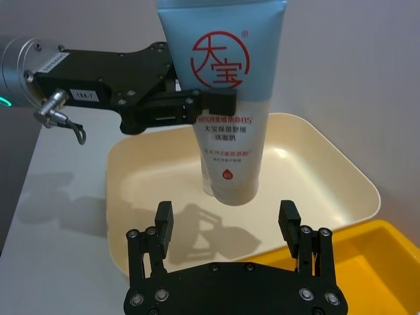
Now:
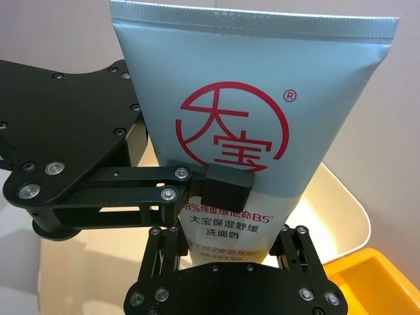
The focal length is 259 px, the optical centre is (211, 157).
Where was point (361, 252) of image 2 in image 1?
[372, 222]
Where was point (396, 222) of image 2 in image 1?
[404, 195]
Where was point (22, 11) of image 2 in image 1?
[77, 37]
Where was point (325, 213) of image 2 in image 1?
[342, 194]
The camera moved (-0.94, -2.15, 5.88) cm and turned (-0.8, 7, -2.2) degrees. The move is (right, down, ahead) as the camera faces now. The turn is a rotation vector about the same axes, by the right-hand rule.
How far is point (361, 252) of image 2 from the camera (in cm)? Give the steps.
In image 1: (372, 222)
Lens distortion: small
Corrected for the turn = (372, 222) rotated by (0.8, -7, 2.2) degrees = (328, 219)
Shift in x = 328 - 361 = -33 px
Pixels from centre = 328 - 211 = 117 px
Depth = (focal length · move right - pixels from centre · move ahead) / shift = (259 · (-0.94) - 117 · 5.88) / (-33) = (-243.46 - 687.96) / (-33) = -931.42 / (-33) = 28.2 cm
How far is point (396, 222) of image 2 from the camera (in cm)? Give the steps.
In image 1: (404, 195)
Lens distortion: small
Corrected for the turn = (404, 195) rotated by (0.8, -7, 2.2) degrees = (357, 195)
Shift in x = 357 - 396 = -39 px
Pixels from centre = 357 - 211 = 146 px
Depth = (focal length · move right - pixels from centre · move ahead) / shift = (259 · (-0.94) - 146 · 5.88) / (-39) = (-243.46 - 858.48) / (-39) = -1101.94 / (-39) = 28.3 cm
